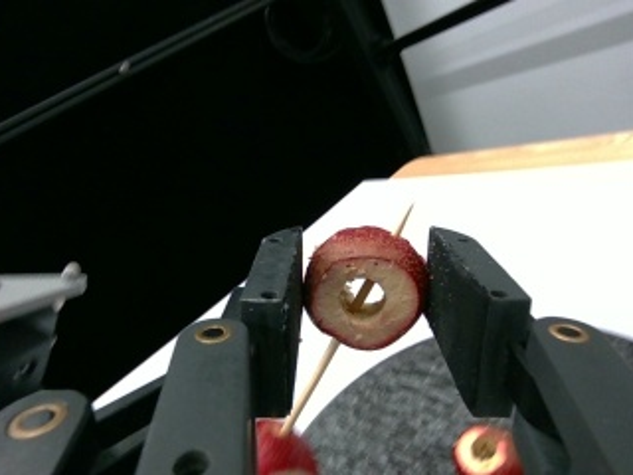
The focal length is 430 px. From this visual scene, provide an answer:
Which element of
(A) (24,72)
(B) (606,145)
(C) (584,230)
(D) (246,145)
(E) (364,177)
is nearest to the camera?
(C) (584,230)

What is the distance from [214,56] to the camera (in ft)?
4.437

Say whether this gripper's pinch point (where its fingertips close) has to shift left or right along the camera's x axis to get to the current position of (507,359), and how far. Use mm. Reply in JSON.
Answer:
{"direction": "right", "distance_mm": 21}

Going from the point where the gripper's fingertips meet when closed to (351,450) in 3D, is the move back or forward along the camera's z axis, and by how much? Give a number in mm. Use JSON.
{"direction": "forward", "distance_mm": 110}

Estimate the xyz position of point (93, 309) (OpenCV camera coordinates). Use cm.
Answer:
(-61.9, 20.1, 120.9)

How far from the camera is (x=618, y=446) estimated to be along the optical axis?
0.046 meters

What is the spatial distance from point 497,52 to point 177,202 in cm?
127.1

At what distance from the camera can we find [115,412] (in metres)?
0.066

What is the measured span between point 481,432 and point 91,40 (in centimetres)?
134.3

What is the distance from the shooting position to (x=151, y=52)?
4.049 feet

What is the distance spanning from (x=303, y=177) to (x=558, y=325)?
1489 mm

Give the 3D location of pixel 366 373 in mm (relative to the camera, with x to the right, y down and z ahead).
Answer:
(30, 80, 252)

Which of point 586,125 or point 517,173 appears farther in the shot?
point 586,125

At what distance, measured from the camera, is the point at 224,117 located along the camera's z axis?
137.8cm

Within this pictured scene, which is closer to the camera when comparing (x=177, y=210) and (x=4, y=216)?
(x=4, y=216)

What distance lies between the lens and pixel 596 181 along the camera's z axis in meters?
0.334

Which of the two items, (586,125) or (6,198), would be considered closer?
(6,198)

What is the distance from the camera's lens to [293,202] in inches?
59.90

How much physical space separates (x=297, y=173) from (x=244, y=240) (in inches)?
12.17

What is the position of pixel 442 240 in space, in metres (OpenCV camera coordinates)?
(0.028, 0.001, 0.095)

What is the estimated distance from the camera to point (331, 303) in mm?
95

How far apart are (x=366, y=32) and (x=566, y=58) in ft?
2.221

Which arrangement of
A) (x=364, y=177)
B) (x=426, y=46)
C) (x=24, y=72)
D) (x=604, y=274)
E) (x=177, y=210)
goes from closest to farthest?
(x=604, y=274)
(x=24, y=72)
(x=177, y=210)
(x=364, y=177)
(x=426, y=46)

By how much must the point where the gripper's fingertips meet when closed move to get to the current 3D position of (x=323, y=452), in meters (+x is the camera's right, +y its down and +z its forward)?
(-0.008, 0.105, 0.114)

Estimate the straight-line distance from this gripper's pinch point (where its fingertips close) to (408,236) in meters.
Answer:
0.323

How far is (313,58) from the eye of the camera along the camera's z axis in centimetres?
153.2

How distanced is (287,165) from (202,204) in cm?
33.3
